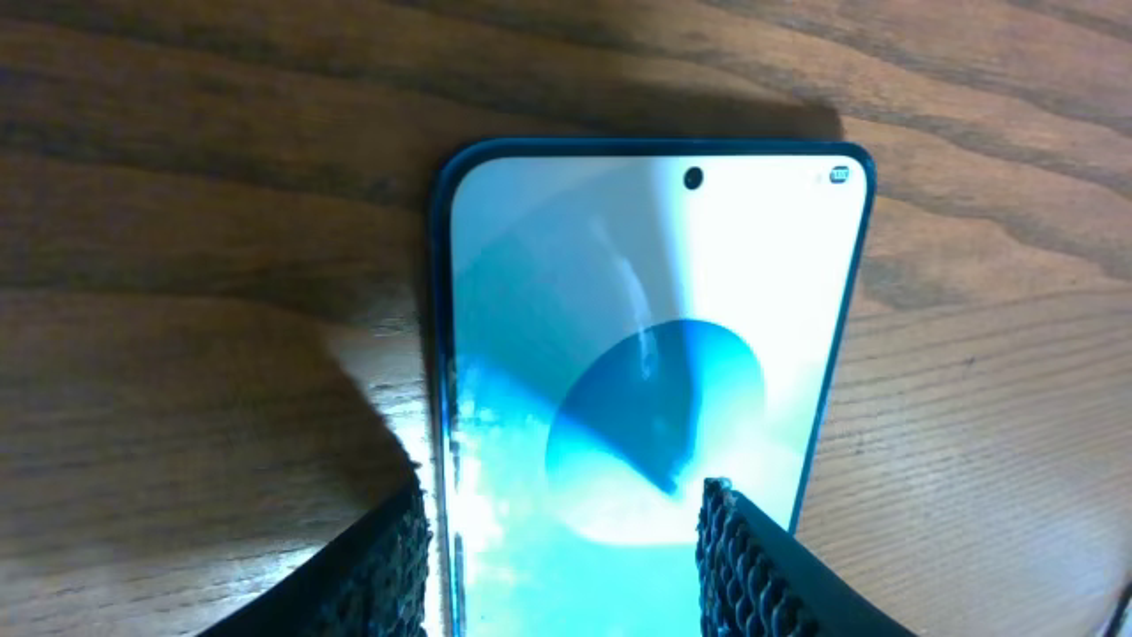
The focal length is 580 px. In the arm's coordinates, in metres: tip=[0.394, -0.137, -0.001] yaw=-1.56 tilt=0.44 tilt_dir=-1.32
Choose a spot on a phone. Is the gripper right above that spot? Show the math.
Phone: at (646, 259)
Where the gripper would land: (558, 511)
Gap right in the image ~ 0.013 m
Gap up in the image ~ 0.044 m
Image right, in the arm's axes = (cos(yaw), sin(yaw)) = (cos(-1.56), sin(-1.56)) = (0.011, -1.000)
Image up, in the arm's axes = (-sin(yaw), cos(yaw)) = (1.000, 0.011)
Move = gap right * image right + gap up * image up = 0.013 * (0.011, -1.000) + 0.044 * (1.000, 0.011) = (0.044, -0.013) m
Target = tip + move = (0.394, -0.137) + (0.044, -0.013) = (0.438, -0.150) m
Distance to move = sqrt(0.044**2 + (-0.013)**2) = 0.046 m
Lined up (within 0.02 m)? 0.046 >= 0.02, so no
